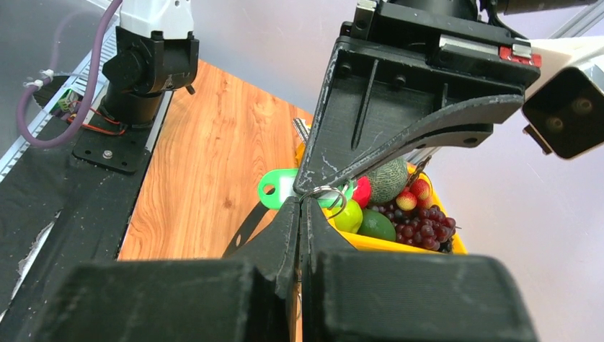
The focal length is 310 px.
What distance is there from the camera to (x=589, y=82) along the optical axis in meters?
0.150

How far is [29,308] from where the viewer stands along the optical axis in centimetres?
25.2

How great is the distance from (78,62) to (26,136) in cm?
17.3

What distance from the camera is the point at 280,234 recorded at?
0.098 metres

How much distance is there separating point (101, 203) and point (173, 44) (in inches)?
7.69

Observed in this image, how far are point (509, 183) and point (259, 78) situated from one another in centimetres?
64.2

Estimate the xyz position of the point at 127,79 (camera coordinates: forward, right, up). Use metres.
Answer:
(0.342, -0.195, 0.102)

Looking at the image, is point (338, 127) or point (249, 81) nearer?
point (338, 127)

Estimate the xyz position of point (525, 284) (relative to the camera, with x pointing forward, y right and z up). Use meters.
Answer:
(0.632, 0.460, -0.233)

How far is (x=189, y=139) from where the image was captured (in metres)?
0.481

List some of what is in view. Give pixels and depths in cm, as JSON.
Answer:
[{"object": "green key tag", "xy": [281, 187], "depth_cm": 15.4}]

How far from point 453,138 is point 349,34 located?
0.275 feet

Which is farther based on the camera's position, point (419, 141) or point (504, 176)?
point (504, 176)

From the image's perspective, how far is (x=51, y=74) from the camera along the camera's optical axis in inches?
15.70

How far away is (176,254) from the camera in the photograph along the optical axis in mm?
356

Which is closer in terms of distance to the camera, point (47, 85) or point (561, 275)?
point (47, 85)

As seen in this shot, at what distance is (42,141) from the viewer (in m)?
0.332

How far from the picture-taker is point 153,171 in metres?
0.408
